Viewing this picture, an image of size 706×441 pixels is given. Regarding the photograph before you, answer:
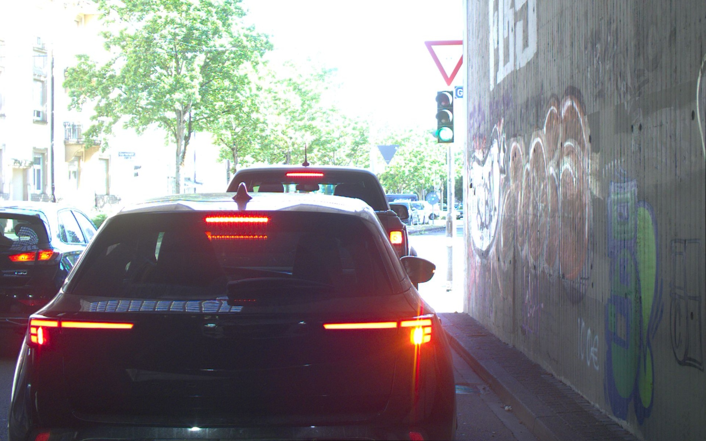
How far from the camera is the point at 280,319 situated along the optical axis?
4.59 metres

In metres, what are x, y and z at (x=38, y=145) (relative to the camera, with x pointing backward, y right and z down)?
(-57.94, -14.37, -3.24)

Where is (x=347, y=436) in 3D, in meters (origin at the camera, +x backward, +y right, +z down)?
(-4.53, -0.01, 0.79)

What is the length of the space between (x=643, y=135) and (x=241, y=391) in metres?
3.79

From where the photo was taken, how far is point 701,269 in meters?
6.37

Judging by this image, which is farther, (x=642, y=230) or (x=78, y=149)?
(x=78, y=149)

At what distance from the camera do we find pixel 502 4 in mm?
13488

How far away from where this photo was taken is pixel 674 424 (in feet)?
22.3

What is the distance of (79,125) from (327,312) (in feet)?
194

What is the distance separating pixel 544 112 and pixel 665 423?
4499 millimetres

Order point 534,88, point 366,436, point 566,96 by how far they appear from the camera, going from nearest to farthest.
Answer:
point 366,436 < point 566,96 < point 534,88

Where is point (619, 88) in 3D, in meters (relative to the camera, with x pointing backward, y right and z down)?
(-8.09, 1.73, -0.81)

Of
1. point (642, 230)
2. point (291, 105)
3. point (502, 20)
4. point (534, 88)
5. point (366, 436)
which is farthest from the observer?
point (291, 105)

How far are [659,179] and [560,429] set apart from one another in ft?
6.05

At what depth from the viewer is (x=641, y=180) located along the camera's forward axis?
7.47 metres

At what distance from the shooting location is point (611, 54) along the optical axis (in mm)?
8288

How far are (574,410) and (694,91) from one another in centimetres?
293

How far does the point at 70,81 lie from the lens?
6108 centimetres

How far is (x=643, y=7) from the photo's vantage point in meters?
7.43

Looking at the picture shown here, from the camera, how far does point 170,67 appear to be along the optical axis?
60.8 meters

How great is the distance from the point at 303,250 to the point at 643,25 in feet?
11.0

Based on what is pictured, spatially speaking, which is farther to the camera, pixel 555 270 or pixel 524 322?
pixel 524 322

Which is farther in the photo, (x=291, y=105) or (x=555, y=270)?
(x=291, y=105)
